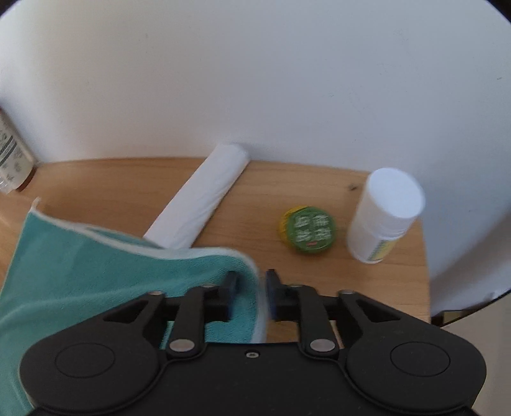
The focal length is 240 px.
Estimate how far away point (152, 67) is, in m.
0.177
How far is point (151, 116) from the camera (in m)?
0.227
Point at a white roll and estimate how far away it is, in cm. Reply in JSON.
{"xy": [204, 198], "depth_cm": 21.0}
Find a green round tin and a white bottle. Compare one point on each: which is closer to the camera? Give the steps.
Green round tin: at (307, 231), depth ≈ 17.9 cm
White bottle: at (383, 214), depth ≈ 12.6 cm
Depths: 12.6 < 17.9
Closer: white bottle
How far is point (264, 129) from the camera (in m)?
0.217
